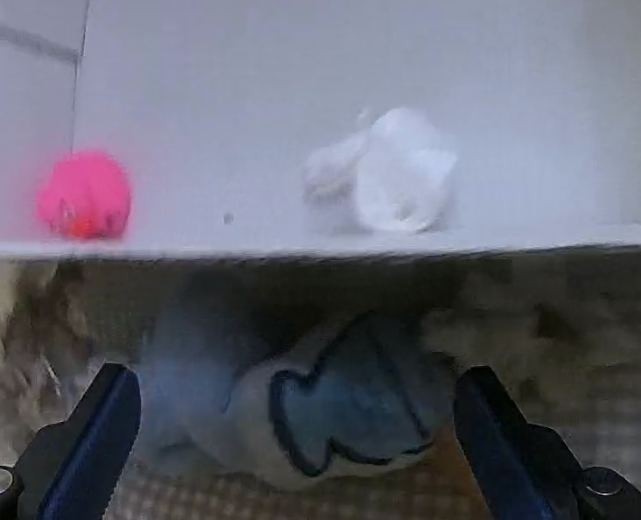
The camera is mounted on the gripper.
(1) depth from camera for pixel (51, 108)
Answer in centimetres. A rough figure will do. Leave out the unit.
Solution: 26
(2) distance from pixel (390, 425) to the pink soft ball at (86, 194)? Answer in centimetres. A rough figure will do. Leave out the unit.
Solution: 17
(3) Is a crumpled white cloth in the frame?
Solution: Yep
